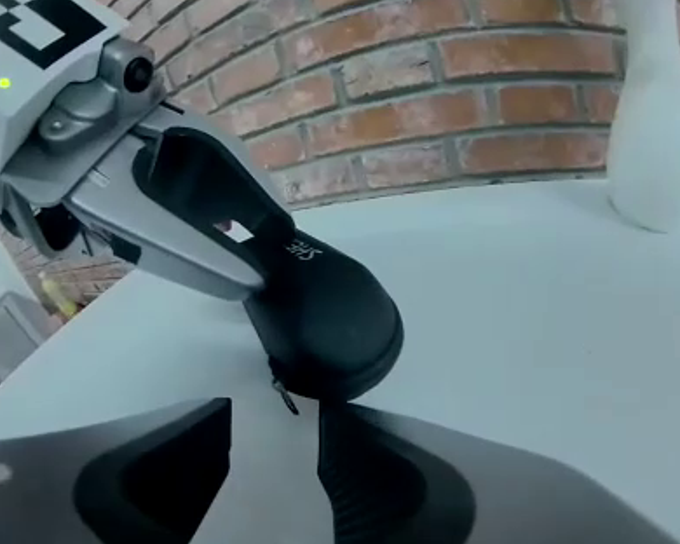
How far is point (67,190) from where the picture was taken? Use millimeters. Approx. 63 millimeters
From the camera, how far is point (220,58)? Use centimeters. Approx. 29.5 centimeters
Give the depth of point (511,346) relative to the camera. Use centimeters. Approx. 13.6 centimeters
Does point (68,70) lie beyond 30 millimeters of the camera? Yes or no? Yes
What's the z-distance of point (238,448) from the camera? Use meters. Approx. 0.110 meters
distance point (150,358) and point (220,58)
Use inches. Approx. 16.0 inches
